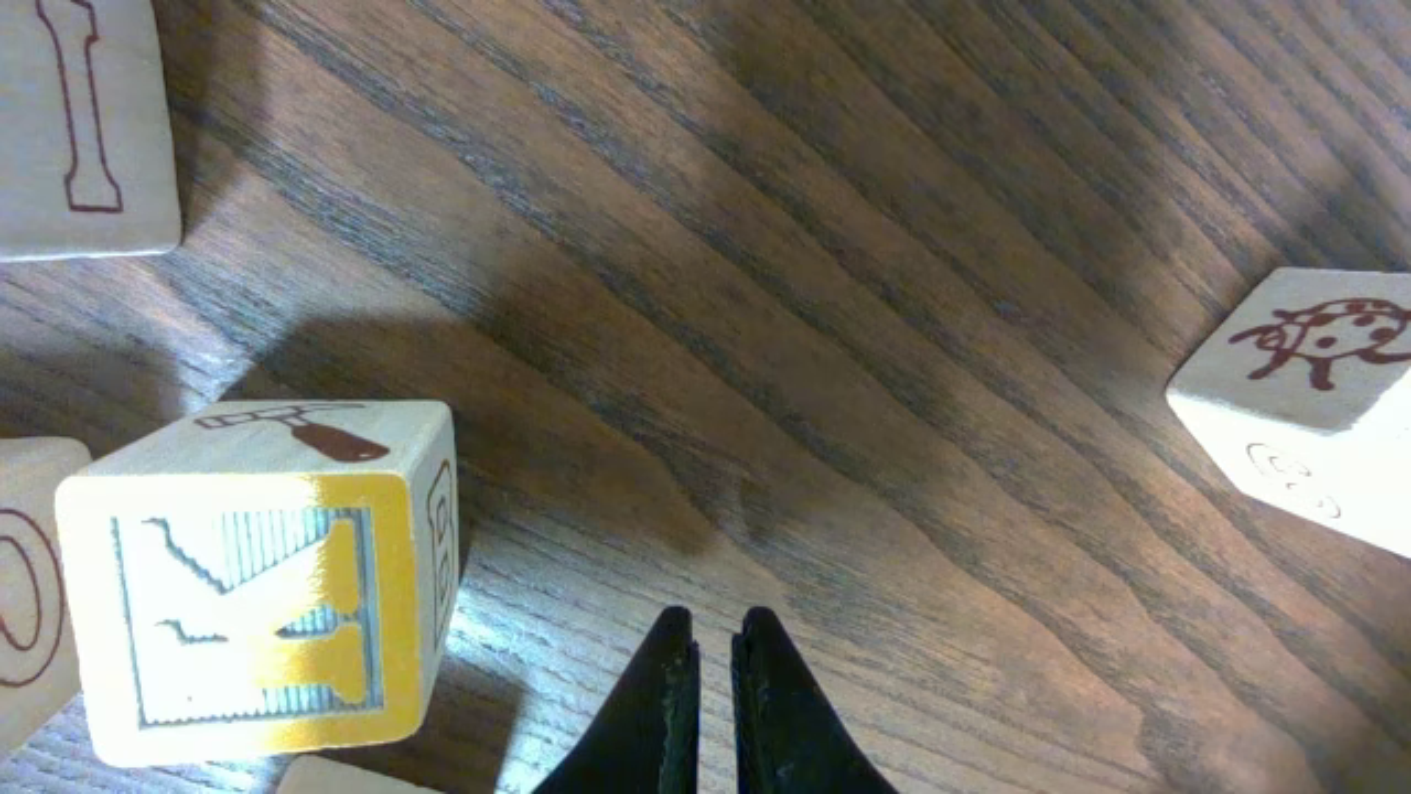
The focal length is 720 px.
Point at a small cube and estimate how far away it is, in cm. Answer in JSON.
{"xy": [1290, 389], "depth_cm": 10.2}
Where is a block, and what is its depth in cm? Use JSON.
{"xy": [261, 563], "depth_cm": 6.7}
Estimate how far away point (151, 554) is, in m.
0.065
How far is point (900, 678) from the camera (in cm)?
12.2
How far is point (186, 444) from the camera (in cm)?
7.2
